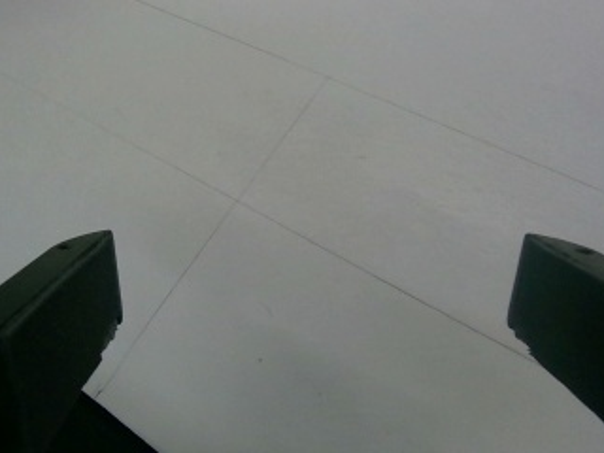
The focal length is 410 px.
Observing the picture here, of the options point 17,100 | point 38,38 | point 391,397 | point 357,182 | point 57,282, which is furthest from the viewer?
point 38,38

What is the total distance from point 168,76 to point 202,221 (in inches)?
3.95

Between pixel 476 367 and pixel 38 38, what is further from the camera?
pixel 38 38

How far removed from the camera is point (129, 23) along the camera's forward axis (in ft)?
0.850

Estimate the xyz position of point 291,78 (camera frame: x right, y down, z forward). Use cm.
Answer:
(-0.6, -8.6, 23.7)

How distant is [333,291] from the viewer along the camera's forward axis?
0.187 m

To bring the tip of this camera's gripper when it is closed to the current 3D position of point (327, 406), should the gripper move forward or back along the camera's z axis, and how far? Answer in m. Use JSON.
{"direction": "forward", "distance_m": 0.056}

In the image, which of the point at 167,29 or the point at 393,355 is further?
the point at 167,29

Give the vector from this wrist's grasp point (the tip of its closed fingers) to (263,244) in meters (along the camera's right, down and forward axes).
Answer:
(-0.020, 0.002, 0.084)

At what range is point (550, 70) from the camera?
0.777ft

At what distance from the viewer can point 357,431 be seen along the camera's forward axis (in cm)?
16.5

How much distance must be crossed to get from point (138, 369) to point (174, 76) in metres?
0.166

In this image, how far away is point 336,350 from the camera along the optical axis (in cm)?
17.7

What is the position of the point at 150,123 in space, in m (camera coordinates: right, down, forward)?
(-0.086, -0.058, 0.226)

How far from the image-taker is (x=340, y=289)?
0.188 m

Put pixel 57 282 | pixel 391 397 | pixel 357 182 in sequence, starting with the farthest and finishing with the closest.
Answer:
pixel 357 182, pixel 391 397, pixel 57 282

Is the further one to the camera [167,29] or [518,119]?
[167,29]

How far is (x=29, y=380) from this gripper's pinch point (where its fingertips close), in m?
0.071

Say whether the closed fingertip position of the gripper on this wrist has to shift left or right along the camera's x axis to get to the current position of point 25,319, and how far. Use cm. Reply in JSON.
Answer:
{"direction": "left", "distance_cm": 4.3}

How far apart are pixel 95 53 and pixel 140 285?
159mm

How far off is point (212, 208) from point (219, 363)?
7.5 centimetres

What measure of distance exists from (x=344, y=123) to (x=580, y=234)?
0.124 m

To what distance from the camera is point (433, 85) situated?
0.234m

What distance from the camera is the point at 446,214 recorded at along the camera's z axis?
202 mm

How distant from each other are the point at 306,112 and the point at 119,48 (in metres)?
0.129

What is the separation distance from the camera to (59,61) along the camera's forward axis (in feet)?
0.810

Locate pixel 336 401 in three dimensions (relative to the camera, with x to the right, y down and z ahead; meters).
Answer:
(0.014, 0.072, 0.169)
